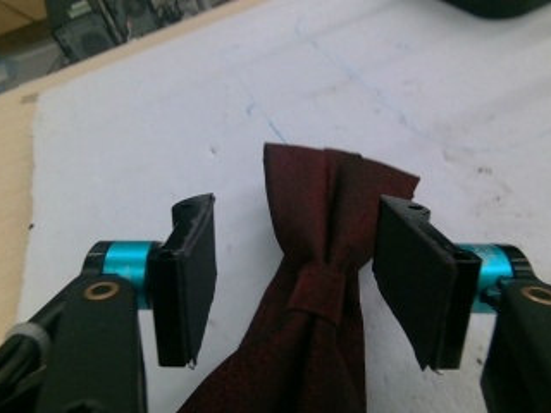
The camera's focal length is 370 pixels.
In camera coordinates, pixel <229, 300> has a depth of 5.3 in.
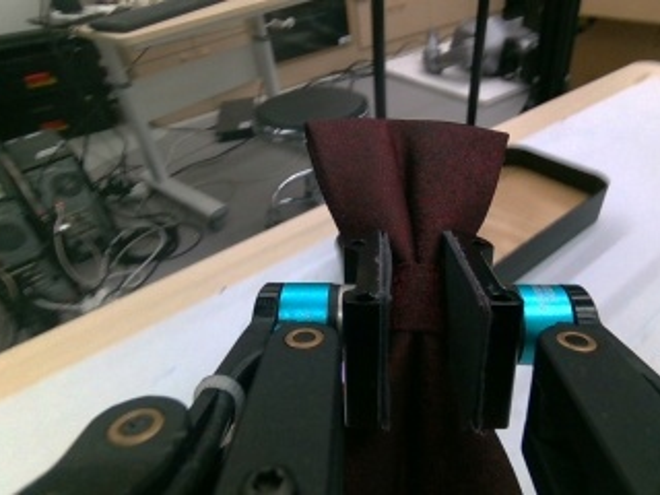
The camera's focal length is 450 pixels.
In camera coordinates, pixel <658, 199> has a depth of 13.2 in.
